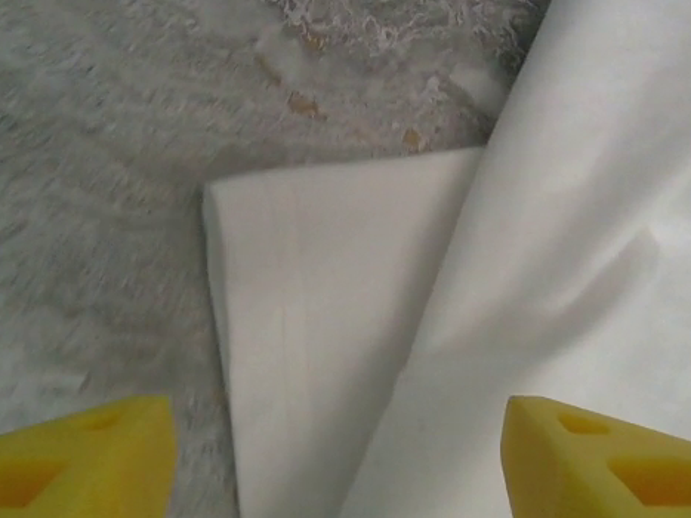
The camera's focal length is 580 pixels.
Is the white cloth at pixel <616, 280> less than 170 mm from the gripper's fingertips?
Yep
